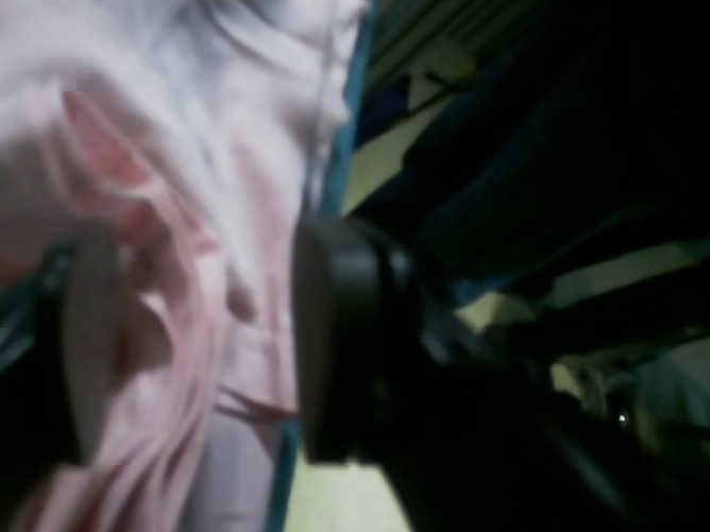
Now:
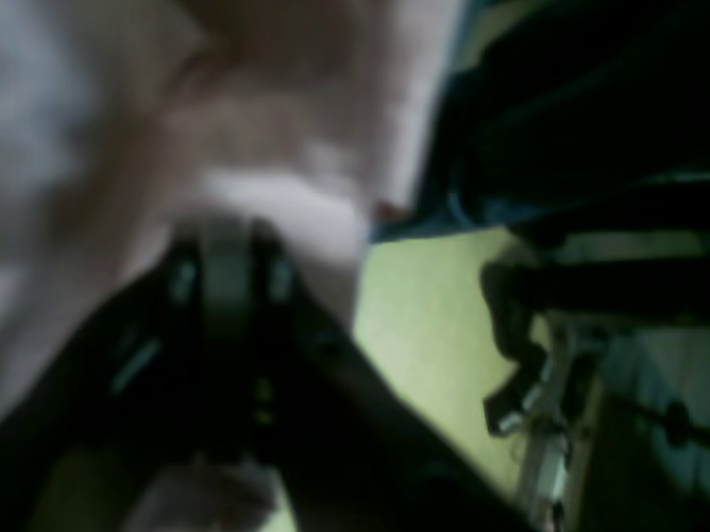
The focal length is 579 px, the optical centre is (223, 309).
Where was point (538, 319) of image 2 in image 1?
[556, 368]
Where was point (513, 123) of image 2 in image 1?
[449, 216]
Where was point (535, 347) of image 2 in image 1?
[564, 395]
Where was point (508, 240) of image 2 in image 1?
[498, 301]
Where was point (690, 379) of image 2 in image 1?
out of view
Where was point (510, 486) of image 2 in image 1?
out of view
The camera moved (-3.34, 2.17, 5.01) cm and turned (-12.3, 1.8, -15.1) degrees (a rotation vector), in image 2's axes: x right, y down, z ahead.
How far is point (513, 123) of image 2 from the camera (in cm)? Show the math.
In image 1: (449, 216)
Lens distortion: small
Without the rotation = (449, 216) rotated by (12.3, -1.8, 15.1) degrees = (472, 149)
Shift in x = 472 − 513 = -41 px
Pixels from centre = 472 − 223 = 249 px
Depth = (focal length × move right − pixels from centre × move ahead) ÷ shift = (579 × (-3.34) − 249 × 5.01) ÷ (-41) = (-1933.86 − 1247.49) ÷ (-41) = -3181.35 ÷ (-41) = 77.6 cm
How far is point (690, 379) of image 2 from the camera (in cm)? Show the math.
In image 1: out of view, so can't triangulate
Depth ≈ 251.0 cm
